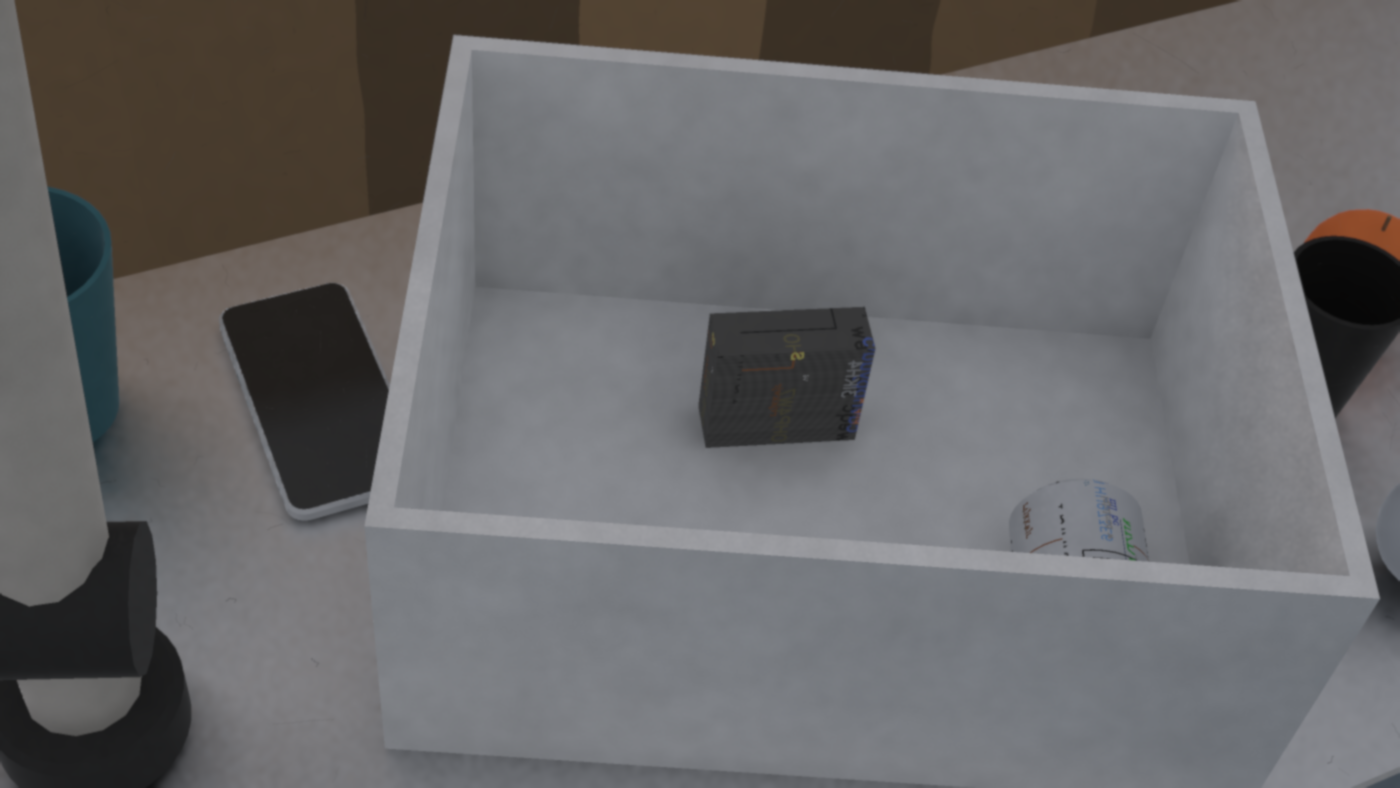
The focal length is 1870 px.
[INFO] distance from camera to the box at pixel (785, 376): 37 in.
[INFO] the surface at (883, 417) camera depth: 39 in.
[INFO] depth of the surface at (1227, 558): 35 in.
